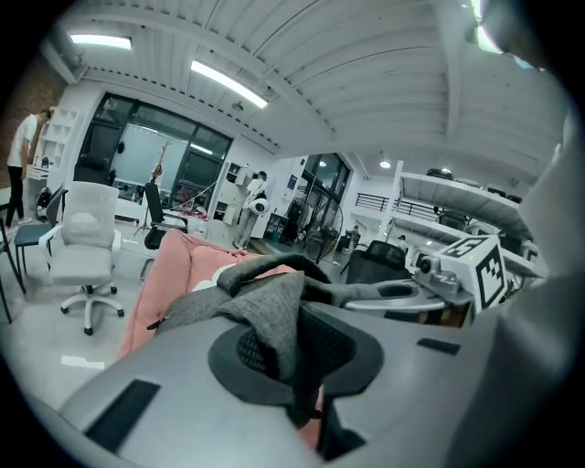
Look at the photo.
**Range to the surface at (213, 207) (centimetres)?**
Roughly 294.1 centimetres from the viewpoint.

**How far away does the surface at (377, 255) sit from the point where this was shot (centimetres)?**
It's 104.8 centimetres away.

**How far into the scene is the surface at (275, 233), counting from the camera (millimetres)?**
The depth is 4029 millimetres.

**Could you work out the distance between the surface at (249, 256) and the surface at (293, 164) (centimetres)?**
Straight line: 436.1 centimetres.

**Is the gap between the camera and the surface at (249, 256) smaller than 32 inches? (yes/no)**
yes

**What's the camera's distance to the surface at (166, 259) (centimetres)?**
Around 39.6 centimetres.

